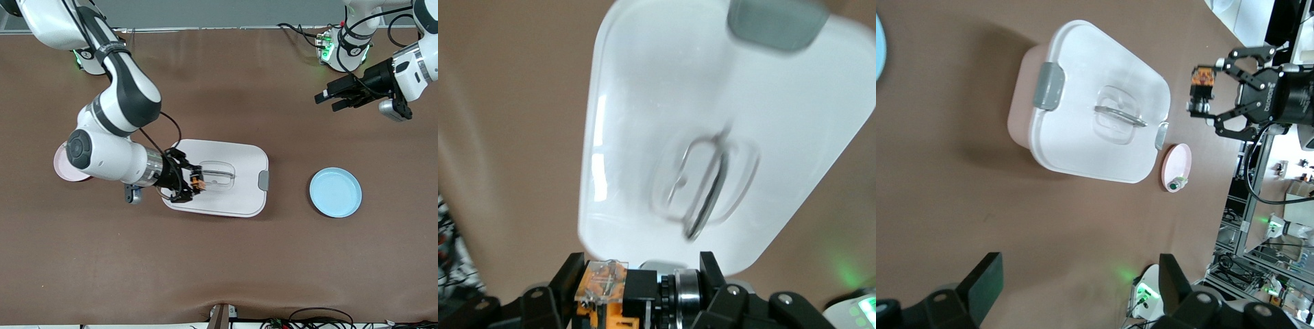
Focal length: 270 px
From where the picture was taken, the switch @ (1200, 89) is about 388 mm away.
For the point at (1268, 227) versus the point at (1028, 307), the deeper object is the point at (1268, 227).
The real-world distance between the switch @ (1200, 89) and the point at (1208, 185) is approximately 968 mm.
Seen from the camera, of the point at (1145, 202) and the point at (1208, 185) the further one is the point at (1208, 185).
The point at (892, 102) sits 380 mm from the camera.
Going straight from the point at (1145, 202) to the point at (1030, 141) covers 600 mm.
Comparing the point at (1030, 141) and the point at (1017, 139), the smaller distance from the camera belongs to the point at (1030, 141).
